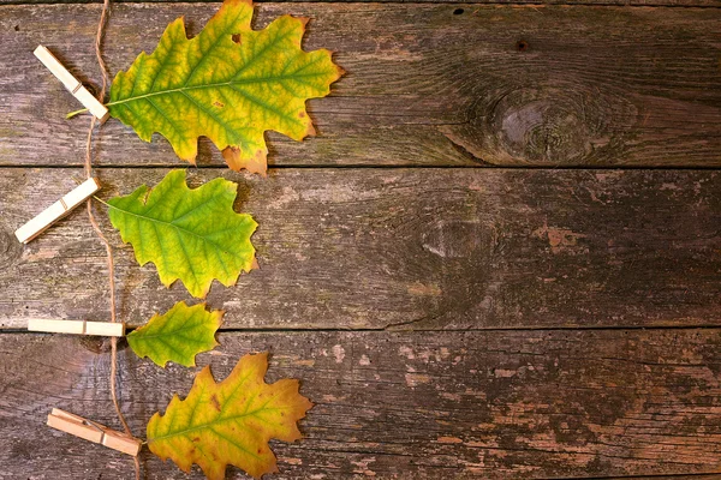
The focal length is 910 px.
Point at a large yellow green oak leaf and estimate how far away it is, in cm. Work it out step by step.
Location: (186, 232)
Edge pixels: (108, 201), (254, 258)
Apparent span = √((254 − 108)² + (258 − 201)²) = 157 px
Actual span ≈ 11.6 cm
Distance from the camera = focal length × actual span / apparent span = 910 × 11.6 / 157 = 67.2 cm
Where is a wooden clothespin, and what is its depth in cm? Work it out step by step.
Location: (77, 328)
Edge pixels: (28, 324), (124, 330)
Apparent span = √((124 − 28)² + (330 − 324)²) = 96 px
Actual span ≈ 7.2 cm
Distance from the camera = focal length × actual span / apparent span = 910 × 7.2 / 96 = 68.2 cm
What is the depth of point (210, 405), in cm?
67.7
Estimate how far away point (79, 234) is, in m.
0.691
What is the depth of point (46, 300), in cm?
68.8
